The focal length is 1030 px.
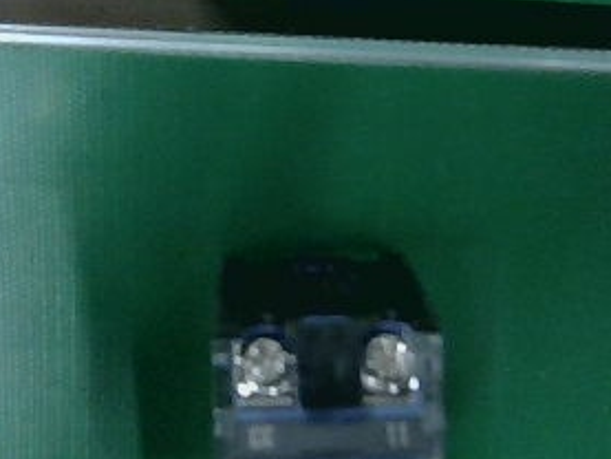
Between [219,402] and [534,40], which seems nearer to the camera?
[219,402]

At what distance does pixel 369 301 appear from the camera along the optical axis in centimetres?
14.5

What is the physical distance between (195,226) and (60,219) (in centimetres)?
2.0

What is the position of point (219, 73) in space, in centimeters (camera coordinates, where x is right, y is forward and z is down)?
(-1.3, 15.0, -2.3)

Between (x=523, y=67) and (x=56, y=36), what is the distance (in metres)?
0.07

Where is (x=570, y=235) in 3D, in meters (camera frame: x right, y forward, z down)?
(0.041, 0.161, 0.001)

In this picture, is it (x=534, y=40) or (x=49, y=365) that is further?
(x=534, y=40)

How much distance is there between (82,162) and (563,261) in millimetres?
76

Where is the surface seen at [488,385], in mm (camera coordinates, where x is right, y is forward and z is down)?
(29, 167, 25)

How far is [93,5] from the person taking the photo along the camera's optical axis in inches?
8.32

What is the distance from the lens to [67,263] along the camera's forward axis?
0.16 meters

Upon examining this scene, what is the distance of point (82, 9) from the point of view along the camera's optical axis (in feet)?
0.69

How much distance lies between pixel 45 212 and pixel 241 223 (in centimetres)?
3.0

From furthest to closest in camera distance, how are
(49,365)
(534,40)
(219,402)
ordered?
(534,40) > (49,365) > (219,402)

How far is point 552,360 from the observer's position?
0.547 feet

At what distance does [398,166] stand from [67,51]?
0.171 feet

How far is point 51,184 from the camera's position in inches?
6.01

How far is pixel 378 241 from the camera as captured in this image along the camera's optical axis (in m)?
0.16

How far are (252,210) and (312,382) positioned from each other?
0.03 meters

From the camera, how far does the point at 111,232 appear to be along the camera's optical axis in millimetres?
155

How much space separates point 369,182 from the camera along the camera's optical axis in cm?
15.6

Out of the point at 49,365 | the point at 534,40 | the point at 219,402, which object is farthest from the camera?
the point at 534,40

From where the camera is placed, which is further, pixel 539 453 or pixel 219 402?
pixel 539 453
